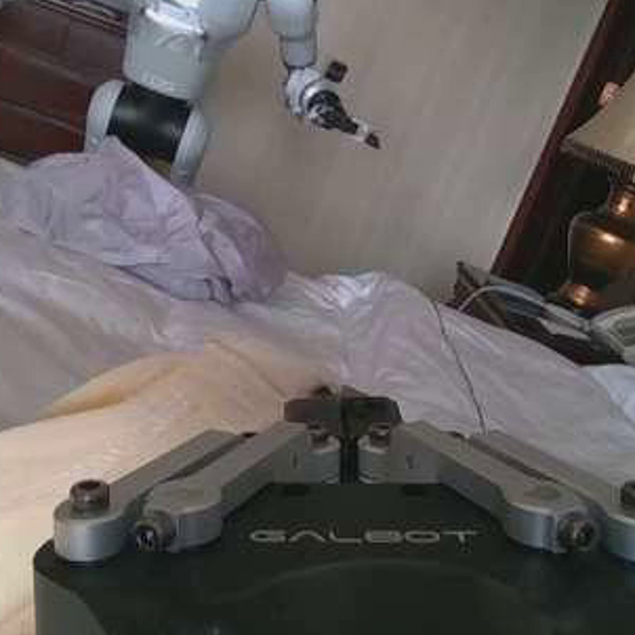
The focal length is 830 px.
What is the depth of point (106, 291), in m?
1.10
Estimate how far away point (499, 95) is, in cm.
352.4
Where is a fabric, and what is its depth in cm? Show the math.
Location: (97, 205)
Edges: (30, 168), (284, 275)
Apparent size = √((284 - 30)² + (275 - 168)²) = 276 px
Real size ≈ 44.5 cm
Distance from the camera = focal length × real size / apparent size = 830 × 44.5 / 276 = 133.8 cm
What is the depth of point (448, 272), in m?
3.70
